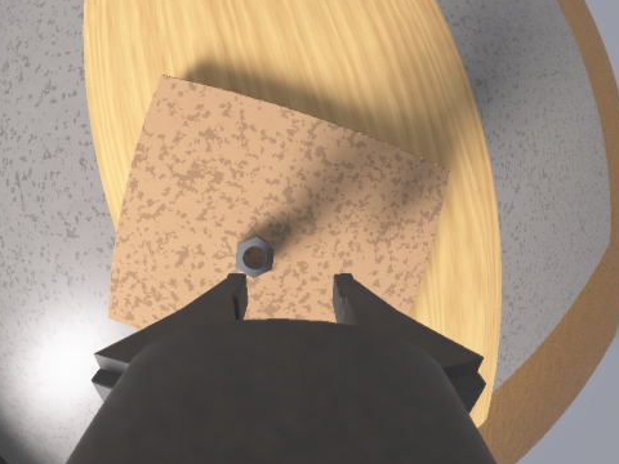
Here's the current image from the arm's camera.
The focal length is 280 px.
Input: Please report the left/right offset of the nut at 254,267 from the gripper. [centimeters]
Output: left 1.9 cm
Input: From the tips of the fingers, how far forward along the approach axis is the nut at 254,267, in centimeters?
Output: 1.7 cm
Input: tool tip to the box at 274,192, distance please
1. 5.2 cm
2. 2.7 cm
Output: 1.
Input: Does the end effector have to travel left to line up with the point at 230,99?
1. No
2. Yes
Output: 2.
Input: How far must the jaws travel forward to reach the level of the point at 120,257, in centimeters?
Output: 1.0 cm
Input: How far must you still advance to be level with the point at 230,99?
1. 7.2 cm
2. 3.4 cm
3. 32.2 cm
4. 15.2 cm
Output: 2.
